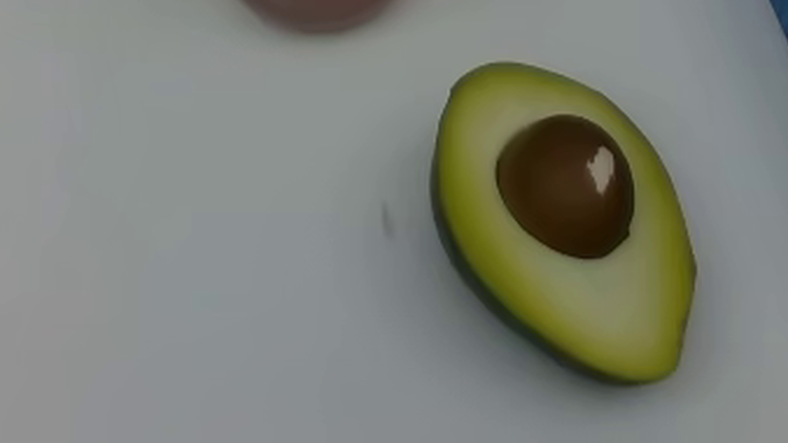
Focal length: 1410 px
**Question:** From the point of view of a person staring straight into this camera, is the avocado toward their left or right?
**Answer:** left

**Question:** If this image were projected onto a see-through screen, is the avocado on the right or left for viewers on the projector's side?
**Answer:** right

